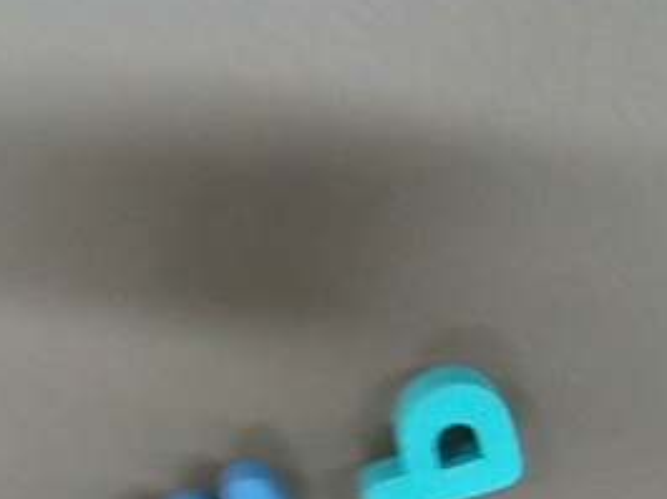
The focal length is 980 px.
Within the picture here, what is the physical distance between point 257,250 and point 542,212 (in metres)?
0.051

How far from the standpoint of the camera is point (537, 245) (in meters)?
0.183

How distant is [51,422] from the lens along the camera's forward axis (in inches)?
7.08

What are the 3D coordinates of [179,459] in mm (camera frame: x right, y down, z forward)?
(-30, 41, 186)

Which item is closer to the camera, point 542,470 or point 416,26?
point 416,26

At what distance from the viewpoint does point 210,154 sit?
17.0 cm

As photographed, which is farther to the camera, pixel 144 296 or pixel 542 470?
pixel 542 470

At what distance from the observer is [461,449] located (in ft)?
0.621

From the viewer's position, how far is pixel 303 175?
0.173 meters

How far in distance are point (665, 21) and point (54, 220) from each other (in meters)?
0.108

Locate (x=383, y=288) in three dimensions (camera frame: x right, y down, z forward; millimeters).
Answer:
(9, 8, 181)

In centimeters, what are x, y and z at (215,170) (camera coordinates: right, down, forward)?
(-2.1, -1.3, 17.1)

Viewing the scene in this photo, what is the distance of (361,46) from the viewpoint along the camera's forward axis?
16.9 centimetres

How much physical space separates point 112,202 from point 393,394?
0.064m

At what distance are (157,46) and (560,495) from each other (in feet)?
0.383

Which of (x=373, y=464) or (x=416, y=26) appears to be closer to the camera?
(x=416, y=26)

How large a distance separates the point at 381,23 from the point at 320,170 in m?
0.025

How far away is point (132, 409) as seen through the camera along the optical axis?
18.1 cm

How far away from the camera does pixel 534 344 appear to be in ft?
0.617

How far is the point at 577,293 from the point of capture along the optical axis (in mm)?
186

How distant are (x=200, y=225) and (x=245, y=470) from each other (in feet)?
0.158
